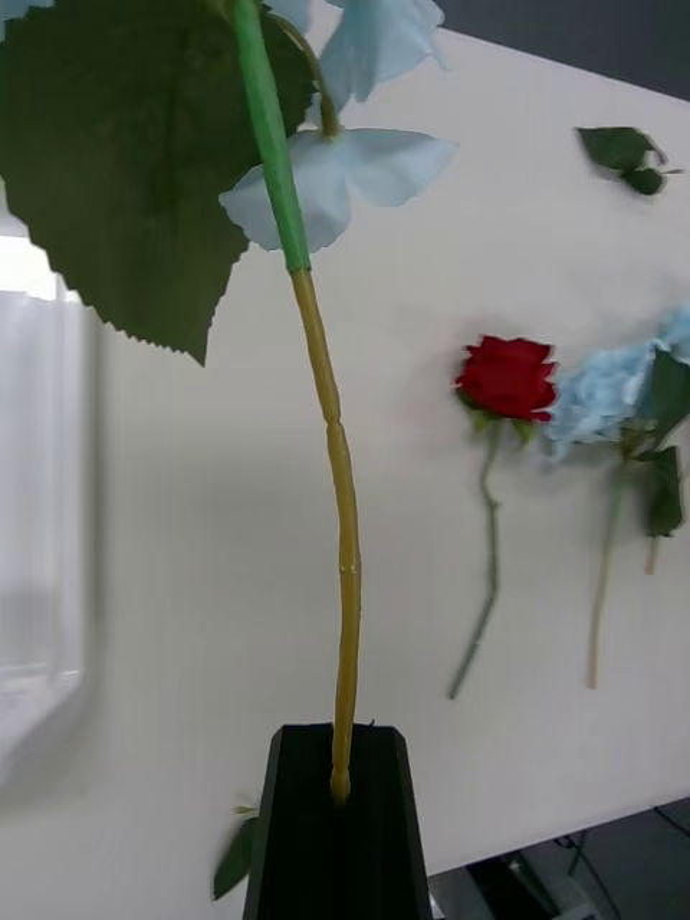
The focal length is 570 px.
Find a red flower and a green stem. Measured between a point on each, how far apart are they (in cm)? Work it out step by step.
Red flower: at (513, 378), depth ≈ 44.0 cm
Green stem: at (495, 436), depth ≈ 49.6 cm
Difference across the image ≈ 4.3 cm
Depth difference = 49.6 - 44.0 = 5.6 cm
Total distance = √(difference across the image² + depth difference²) = √(4.3² + 5.6²) = 7.1 cm
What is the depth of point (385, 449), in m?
0.459
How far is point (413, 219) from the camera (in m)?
0.484
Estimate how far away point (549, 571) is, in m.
0.506
